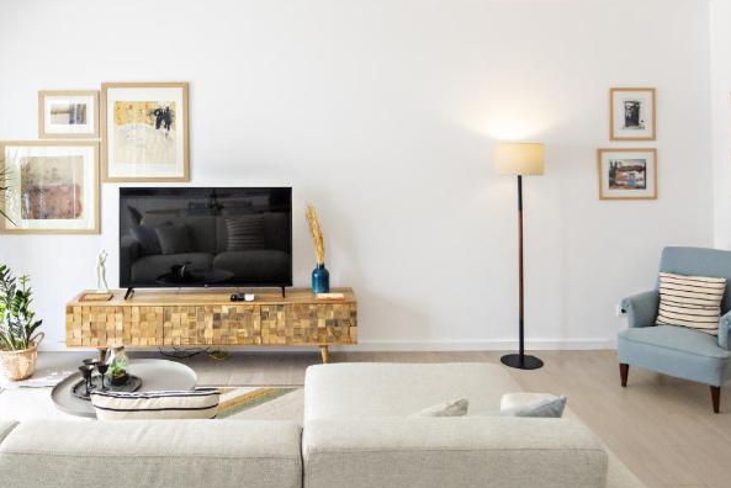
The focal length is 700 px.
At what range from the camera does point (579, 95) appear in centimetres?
529

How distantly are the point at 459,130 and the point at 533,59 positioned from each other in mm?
777

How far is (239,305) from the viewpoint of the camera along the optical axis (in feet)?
16.1

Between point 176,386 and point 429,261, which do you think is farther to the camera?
point 429,261

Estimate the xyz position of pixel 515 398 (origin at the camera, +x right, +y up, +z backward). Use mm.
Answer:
(541, -552, -2546)

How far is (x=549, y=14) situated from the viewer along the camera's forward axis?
5.22 meters

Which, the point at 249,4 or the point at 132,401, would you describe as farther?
the point at 249,4

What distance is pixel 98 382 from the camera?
11.8ft

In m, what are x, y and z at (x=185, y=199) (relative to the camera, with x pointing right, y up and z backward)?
(-1.29, 0.33, -5.07)

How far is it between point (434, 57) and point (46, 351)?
12.1ft

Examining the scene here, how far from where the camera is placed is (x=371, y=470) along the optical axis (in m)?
1.75

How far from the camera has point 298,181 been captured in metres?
5.31

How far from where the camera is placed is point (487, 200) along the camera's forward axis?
17.6ft

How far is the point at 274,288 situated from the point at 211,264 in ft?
1.64

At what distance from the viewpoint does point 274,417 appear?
375cm

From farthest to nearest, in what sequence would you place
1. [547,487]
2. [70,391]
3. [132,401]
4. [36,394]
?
[36,394], [70,391], [132,401], [547,487]

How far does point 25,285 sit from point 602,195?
4.36 m

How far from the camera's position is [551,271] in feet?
17.7

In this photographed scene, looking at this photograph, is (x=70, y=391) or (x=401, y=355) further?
(x=401, y=355)

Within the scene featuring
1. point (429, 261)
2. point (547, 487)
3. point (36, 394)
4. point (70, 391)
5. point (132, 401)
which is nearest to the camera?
point (547, 487)

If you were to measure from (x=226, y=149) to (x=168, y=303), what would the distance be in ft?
4.00

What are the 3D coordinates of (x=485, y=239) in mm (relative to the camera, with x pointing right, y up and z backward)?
(918, 38, -5372)

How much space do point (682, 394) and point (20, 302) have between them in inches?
175
